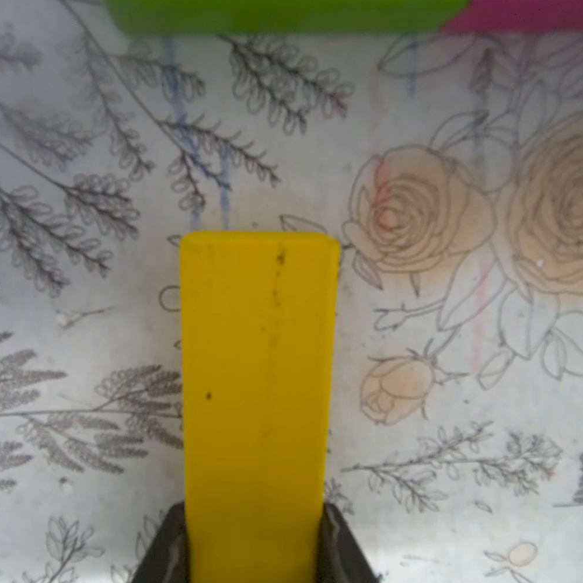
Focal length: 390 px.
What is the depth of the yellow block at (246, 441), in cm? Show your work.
Real size ≈ 2.8 cm
Edges: (185, 441), (325, 441)
Apparent size = 325 − 185 = 140 px
Depth = focal length × real size ÷ apparent size = 390 × 2.8 ÷ 140 = 7.8 cm
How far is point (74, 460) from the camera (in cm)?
9.4
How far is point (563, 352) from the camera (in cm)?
9.9
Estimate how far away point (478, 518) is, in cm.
10.9
